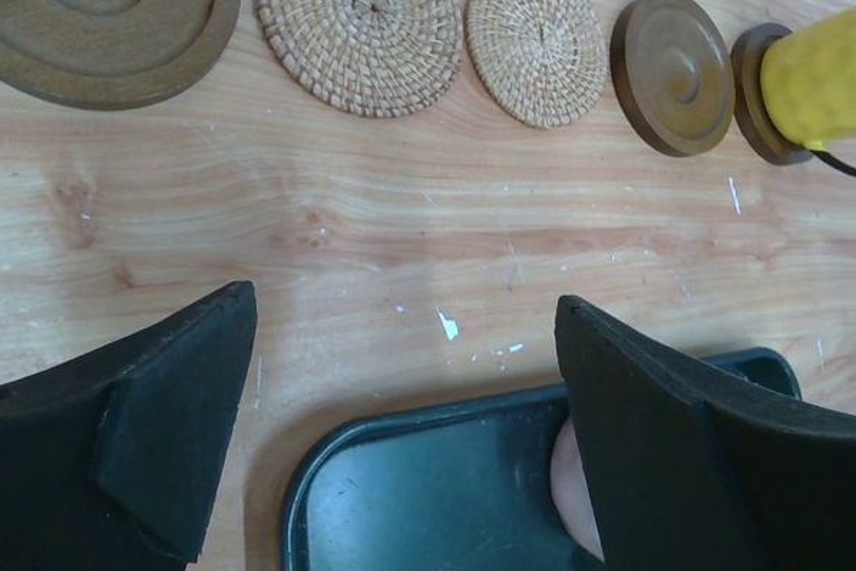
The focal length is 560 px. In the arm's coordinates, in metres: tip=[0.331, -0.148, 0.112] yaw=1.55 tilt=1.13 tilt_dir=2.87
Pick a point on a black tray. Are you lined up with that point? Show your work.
Black tray: at (440, 488)
Where the gripper would land, going straight down: (296, 314)
Gap right in the image ≈ 0.074 m
Gap up in the image ≈ -0.076 m
Image right, in the arm's axes = (cos(yaw), sin(yaw)) = (cos(1.55), sin(1.55)) = (0.021, 1.000)
Image up, in the arm's axes = (-sin(yaw), cos(yaw)) = (-1.000, 0.021)
Move = gap right × image right + gap up × image up = 0.074 × (0.021, 1.000) + (-0.076) × (-1.000, 0.021) = (0.078, 0.072) m
Goal = tip + move = (0.331, -0.148) + (0.078, 0.072) = (0.409, -0.076) m
Length of the move = √(0.078² + 0.072²) = 0.106 m
Lined up (within 0.02 m)? 0.106 ≥ 0.02, so no
